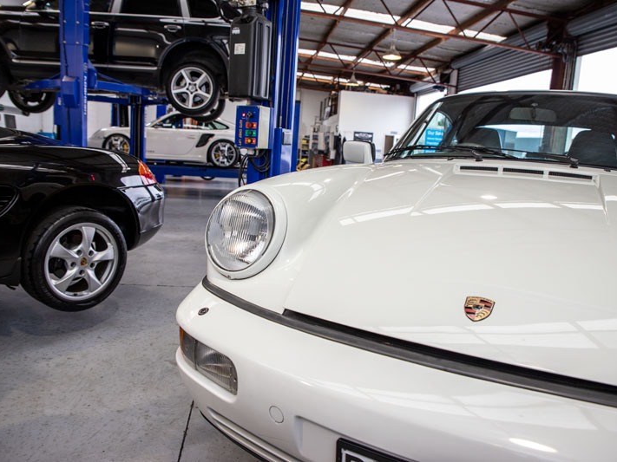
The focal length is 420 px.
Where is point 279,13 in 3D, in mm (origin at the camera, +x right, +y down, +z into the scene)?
(-270, -2047, 3985)

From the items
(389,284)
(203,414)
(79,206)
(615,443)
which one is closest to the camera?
(615,443)

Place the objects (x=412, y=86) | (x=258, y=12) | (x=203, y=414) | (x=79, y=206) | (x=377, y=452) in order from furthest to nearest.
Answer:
(x=412, y=86) → (x=258, y=12) → (x=79, y=206) → (x=203, y=414) → (x=377, y=452)

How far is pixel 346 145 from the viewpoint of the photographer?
91.6 inches

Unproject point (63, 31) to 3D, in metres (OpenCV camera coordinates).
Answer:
(-2.08, -1.70, 3.58)

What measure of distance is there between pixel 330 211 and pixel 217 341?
49 centimetres

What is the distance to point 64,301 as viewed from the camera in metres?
2.24

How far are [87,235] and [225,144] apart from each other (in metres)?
6.54

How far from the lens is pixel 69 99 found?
3621 mm

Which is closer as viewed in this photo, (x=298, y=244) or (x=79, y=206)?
(x=298, y=244)

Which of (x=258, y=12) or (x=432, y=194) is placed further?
(x=258, y=12)

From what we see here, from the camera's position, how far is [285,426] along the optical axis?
89 cm

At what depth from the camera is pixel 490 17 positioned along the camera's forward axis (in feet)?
35.1

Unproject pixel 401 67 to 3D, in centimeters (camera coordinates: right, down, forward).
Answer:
(355, -627, 1627)

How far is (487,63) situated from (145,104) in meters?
10.6

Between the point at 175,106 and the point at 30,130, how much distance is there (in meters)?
11.2

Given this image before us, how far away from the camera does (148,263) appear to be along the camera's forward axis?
3555 millimetres

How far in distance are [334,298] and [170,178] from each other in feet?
39.2

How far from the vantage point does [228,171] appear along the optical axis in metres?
8.49

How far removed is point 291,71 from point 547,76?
9512 millimetres

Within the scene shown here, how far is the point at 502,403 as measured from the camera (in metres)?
0.75

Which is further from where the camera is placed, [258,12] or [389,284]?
[258,12]

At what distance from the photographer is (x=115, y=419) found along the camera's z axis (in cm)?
152
